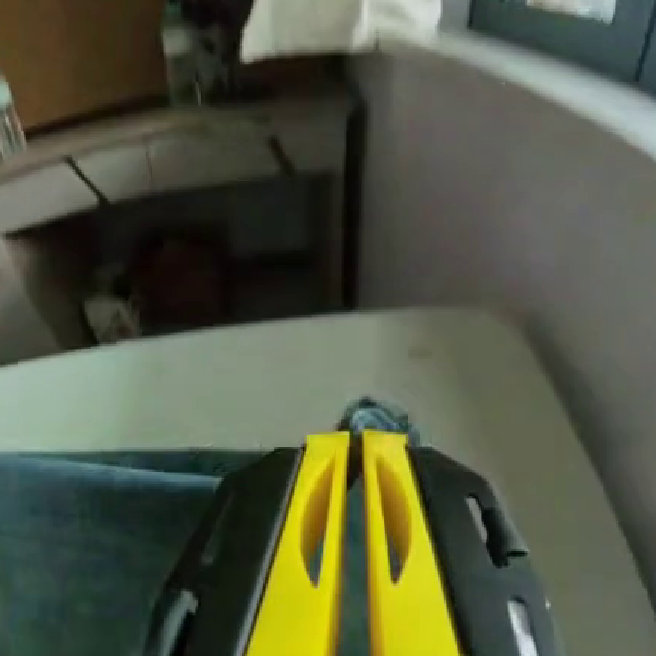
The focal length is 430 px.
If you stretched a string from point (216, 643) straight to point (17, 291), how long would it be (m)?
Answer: 1.301 metres.
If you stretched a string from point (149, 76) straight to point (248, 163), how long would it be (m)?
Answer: 0.349 metres.
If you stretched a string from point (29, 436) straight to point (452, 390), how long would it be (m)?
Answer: 0.334 metres.
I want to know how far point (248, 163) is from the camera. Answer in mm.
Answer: 969 millimetres.
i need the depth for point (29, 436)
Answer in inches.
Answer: 11.5 inches.
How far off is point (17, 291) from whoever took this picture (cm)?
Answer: 103.5 centimetres.
